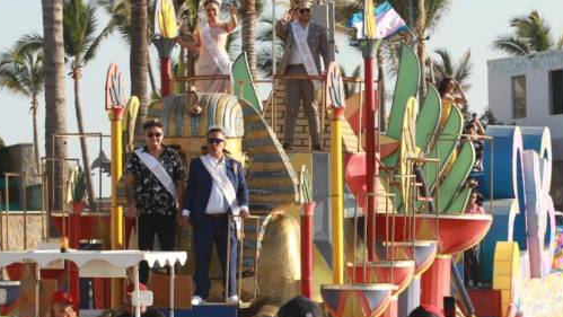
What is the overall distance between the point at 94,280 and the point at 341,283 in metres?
2.64

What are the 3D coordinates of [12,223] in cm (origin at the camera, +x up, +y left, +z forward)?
(-169, 694, 4303)

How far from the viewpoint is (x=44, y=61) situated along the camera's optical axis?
68.2 feet

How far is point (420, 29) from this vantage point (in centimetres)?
4506

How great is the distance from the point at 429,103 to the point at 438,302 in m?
2.54

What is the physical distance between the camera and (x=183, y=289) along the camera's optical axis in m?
13.0

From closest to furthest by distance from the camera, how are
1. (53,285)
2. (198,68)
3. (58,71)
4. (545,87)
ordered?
(53,285) < (198,68) < (58,71) < (545,87)

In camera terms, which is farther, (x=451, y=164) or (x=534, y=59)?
(x=534, y=59)

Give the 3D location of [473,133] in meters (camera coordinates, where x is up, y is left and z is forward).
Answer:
(0.29, -2.21, 19.08)

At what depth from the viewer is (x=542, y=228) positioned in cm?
2029

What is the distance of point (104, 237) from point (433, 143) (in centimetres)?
327

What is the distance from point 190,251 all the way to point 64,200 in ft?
6.55

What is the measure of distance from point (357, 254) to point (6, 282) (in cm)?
331

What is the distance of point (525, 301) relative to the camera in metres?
19.0

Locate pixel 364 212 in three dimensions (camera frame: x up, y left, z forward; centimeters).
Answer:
(-46, -71, 1404)

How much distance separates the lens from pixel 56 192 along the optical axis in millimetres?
24186

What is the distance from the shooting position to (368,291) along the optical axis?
12280mm

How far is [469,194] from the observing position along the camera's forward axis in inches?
678

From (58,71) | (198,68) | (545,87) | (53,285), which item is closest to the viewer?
(53,285)

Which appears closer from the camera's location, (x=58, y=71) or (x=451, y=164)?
(x=451, y=164)

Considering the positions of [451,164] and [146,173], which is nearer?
[146,173]

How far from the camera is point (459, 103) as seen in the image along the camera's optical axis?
20.1m

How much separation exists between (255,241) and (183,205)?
81 centimetres
